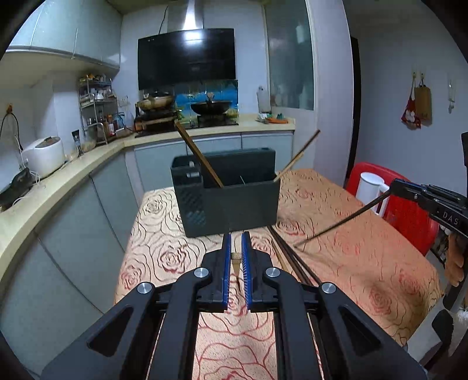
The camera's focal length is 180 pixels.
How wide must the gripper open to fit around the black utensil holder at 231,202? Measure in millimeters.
205 mm

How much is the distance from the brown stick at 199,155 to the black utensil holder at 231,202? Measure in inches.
4.8 in

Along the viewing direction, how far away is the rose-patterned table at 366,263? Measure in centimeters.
27.2 cm

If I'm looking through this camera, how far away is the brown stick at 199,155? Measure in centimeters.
27.7 cm

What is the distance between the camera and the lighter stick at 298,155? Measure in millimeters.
318 mm

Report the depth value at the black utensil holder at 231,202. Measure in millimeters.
356 mm

